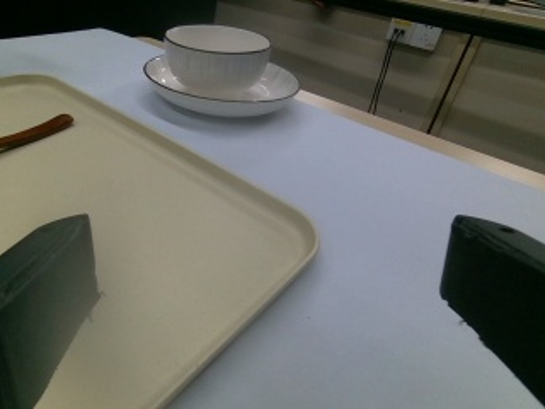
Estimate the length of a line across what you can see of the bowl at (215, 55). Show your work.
True size ≈ 10.2 cm
Opposite edges: (167, 57), (268, 57)
Size in the image = 268 - 167 = 101 px
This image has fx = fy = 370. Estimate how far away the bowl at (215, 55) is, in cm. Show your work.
Distance from the camera = focal length × true size / size in the image = 370 × 10.2 / 101 = 37.4 cm
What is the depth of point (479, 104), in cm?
129.1
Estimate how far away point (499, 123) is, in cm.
128.1
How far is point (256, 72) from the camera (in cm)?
38.2
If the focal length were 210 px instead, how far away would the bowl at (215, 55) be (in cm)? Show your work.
Distance from the camera = focal length × true size / size in the image = 210 × 10.2 / 101 = 21.2 cm
